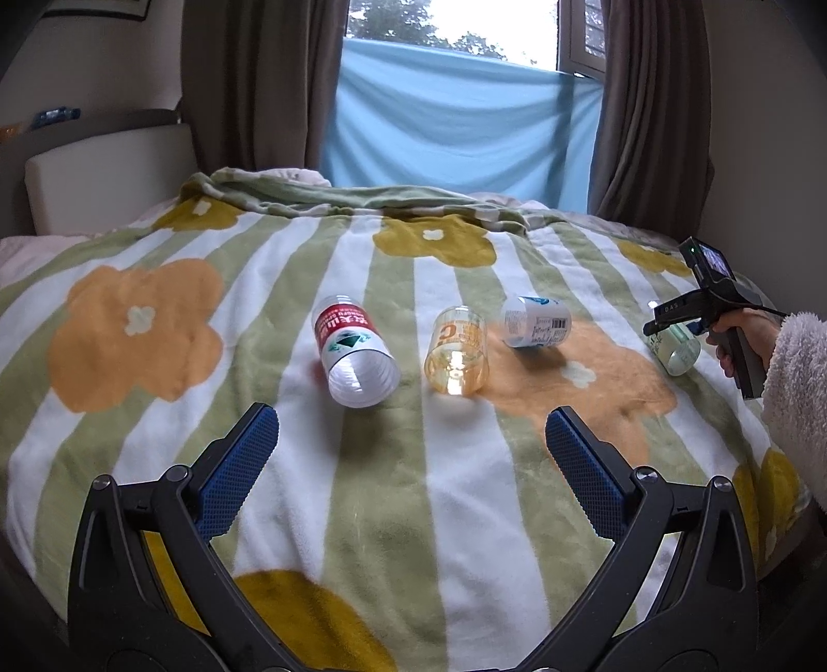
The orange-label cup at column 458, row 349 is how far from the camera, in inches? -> 11.4 inches
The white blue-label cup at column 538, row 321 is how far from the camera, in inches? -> 13.5 inches
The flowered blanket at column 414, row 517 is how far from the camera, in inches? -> 7.2 inches
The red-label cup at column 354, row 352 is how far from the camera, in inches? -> 9.8 inches
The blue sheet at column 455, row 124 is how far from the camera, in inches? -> 40.6 inches
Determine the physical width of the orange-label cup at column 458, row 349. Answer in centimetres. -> 5.7 centimetres
